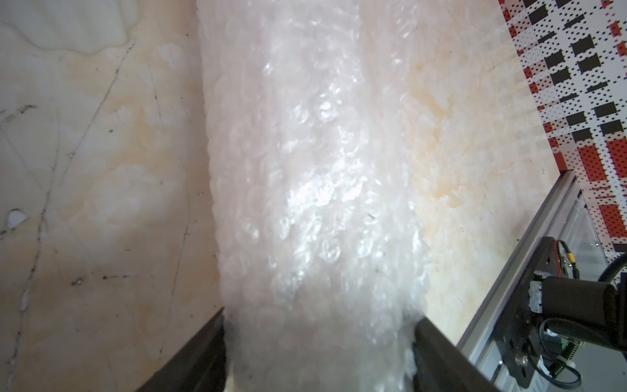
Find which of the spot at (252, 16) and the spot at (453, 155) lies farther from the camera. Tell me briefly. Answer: I think the spot at (453, 155).
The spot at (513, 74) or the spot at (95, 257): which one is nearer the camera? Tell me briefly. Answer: Going with the spot at (95, 257).
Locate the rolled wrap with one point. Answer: (305, 169)
